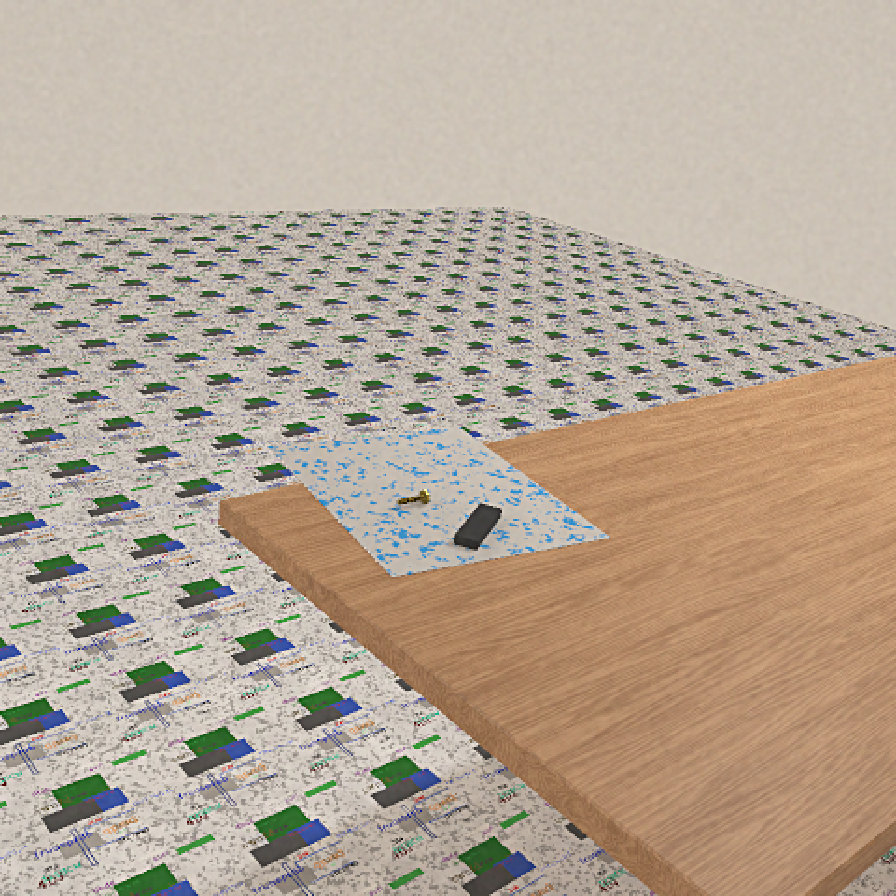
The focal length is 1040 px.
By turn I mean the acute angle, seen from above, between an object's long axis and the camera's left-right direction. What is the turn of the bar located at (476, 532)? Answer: Around 71 deg.
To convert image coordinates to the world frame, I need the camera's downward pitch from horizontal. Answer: Around 23 deg.
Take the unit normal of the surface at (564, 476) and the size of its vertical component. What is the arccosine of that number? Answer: Around 0 deg.
